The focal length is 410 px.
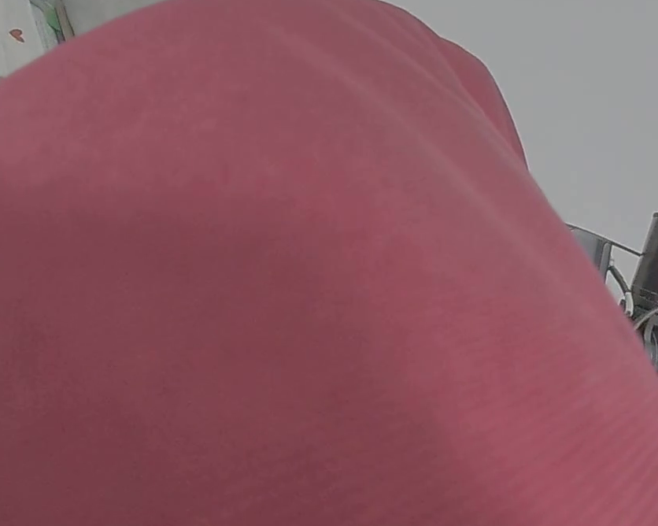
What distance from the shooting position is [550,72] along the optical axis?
0.537 m

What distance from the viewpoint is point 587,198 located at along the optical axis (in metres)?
0.524

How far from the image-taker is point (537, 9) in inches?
21.24

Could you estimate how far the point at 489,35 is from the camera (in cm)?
57.9

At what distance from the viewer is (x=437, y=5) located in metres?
0.615

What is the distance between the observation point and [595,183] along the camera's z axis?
1.692 ft

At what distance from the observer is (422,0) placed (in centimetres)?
62.5
